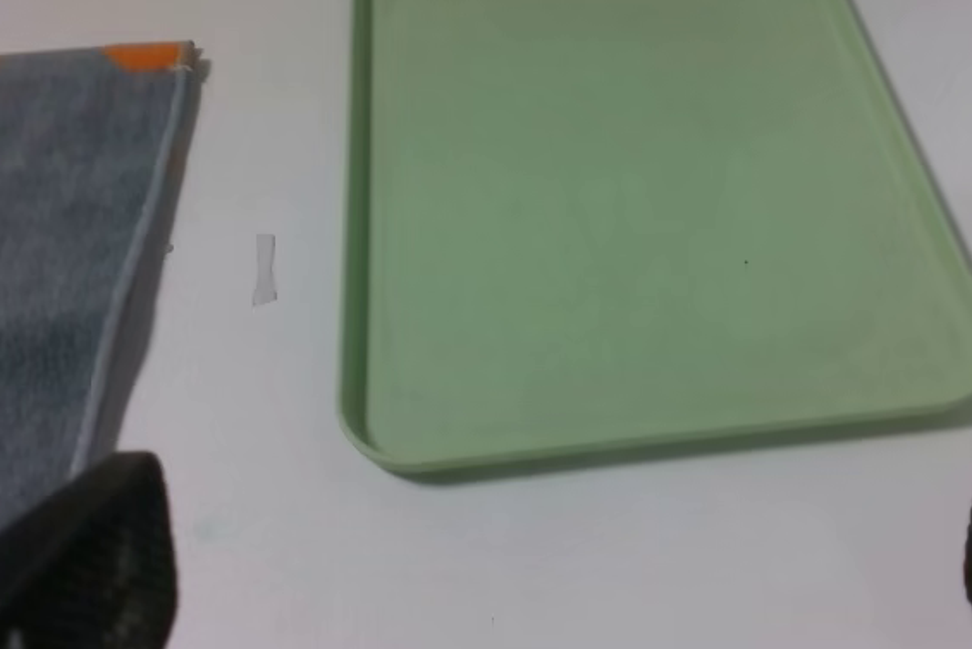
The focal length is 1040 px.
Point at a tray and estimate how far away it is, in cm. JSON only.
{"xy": [647, 217], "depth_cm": 48.5}
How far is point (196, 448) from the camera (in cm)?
42.4
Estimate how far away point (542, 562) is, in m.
0.39
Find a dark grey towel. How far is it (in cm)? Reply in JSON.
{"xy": [78, 123], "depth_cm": 53.5}
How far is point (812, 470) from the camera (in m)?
0.41
